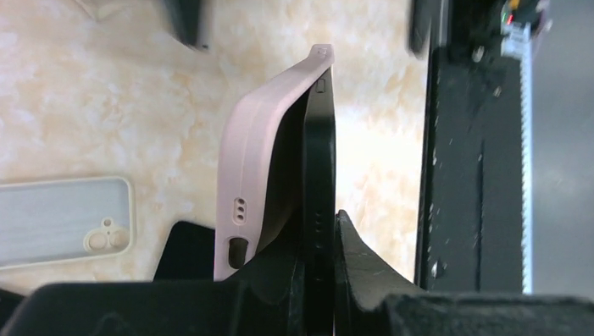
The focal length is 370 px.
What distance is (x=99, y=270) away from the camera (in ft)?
1.142

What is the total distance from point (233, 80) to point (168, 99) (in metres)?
0.070

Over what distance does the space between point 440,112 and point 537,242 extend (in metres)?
0.190

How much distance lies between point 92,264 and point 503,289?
1.390ft

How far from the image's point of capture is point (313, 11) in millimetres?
434

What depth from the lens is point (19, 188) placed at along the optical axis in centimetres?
35.2

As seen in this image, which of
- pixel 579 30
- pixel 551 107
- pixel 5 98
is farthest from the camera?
pixel 579 30

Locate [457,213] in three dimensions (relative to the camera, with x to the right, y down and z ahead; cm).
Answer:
(18.4, 5.2, 40.5)

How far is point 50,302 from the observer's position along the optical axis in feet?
0.115

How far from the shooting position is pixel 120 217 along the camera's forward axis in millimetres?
359

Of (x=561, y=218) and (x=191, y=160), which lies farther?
(x=561, y=218)

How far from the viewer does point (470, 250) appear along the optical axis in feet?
1.304

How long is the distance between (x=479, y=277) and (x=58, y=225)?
1.412 ft

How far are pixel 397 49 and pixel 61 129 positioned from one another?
0.375 m

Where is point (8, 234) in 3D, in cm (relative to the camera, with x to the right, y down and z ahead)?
(-26.0, 6.0, 34.3)

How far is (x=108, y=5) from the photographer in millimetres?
394

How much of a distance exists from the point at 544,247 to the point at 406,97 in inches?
9.40

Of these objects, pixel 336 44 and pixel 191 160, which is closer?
pixel 191 160

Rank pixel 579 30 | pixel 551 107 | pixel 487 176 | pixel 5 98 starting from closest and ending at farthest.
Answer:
pixel 5 98 → pixel 487 176 → pixel 551 107 → pixel 579 30

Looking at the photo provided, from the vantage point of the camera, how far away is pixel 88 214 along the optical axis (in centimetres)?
35.5

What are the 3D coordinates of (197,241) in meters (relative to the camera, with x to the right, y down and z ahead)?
(-0.096, 0.071, 0.358)

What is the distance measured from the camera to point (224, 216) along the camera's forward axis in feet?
0.282

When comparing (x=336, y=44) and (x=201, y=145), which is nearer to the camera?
(x=201, y=145)
